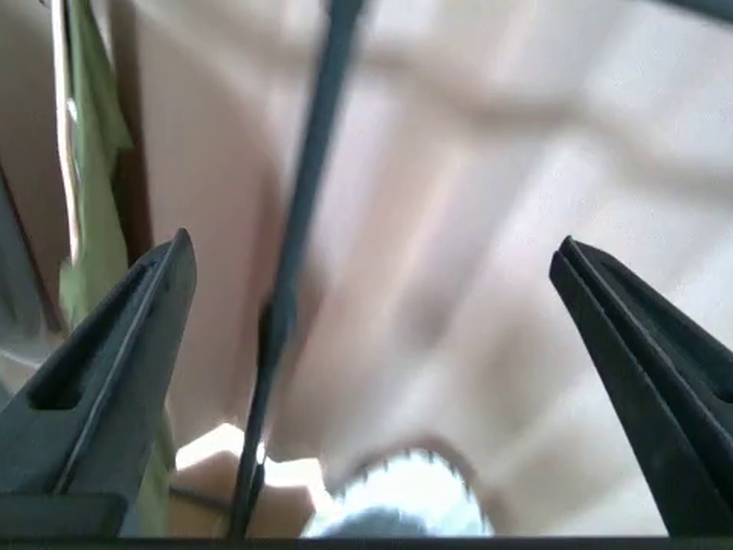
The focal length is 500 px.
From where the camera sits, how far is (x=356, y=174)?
51.0 centimetres

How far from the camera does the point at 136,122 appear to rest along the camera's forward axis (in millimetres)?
504

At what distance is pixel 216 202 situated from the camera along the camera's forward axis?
0.573 meters

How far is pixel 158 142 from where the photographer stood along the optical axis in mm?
520
